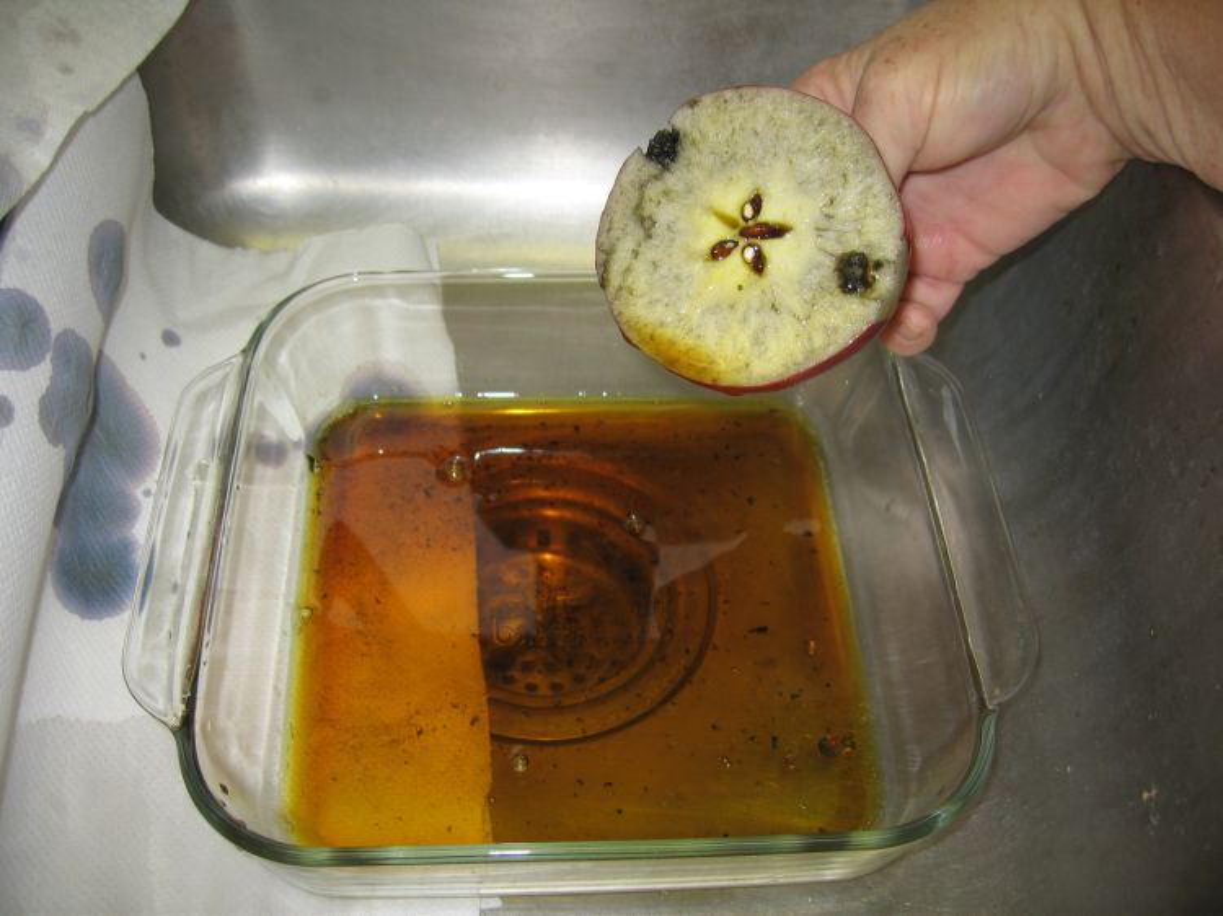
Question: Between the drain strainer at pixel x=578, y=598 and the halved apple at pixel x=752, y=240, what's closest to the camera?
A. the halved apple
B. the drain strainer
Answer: A

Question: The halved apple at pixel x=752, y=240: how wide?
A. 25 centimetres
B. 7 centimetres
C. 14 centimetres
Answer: B

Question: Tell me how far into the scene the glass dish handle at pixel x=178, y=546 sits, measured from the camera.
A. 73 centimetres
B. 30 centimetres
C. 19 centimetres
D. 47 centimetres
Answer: D

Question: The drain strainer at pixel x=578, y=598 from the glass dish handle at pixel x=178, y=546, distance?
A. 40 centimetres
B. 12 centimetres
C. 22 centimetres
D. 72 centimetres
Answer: B

